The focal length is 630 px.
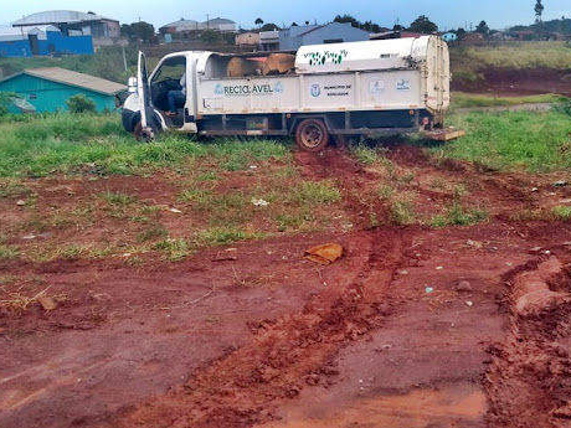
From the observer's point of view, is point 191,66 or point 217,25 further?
point 217,25

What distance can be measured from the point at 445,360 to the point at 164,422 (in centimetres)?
180

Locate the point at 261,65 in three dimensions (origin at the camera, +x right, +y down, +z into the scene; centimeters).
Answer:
(-54, -335, 1425)

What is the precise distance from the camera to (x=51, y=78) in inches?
1209

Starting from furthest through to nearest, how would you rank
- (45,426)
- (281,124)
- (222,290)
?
(281,124) → (222,290) → (45,426)

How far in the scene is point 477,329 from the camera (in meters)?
4.46

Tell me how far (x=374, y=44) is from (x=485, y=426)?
10355 mm

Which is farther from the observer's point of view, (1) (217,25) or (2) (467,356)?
(1) (217,25)

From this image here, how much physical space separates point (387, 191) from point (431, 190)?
73cm

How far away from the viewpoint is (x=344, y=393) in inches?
148

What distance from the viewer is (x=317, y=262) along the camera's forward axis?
6032 millimetres

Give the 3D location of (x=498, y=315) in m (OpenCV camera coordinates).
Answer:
(1.59, 0.76, 4.67)

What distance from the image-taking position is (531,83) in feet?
123

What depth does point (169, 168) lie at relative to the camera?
11.6 metres

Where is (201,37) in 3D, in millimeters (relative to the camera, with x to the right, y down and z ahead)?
(-6103, -12872, 46418)

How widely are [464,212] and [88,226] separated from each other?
457 centimetres

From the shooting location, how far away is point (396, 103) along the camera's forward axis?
12.3 m

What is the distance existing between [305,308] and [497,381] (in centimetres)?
165

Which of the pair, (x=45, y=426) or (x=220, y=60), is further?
(x=220, y=60)

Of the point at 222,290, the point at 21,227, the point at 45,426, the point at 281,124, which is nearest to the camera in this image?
the point at 45,426

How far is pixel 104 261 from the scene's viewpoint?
253 inches

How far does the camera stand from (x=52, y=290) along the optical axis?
5616mm

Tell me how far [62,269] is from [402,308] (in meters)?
3.36
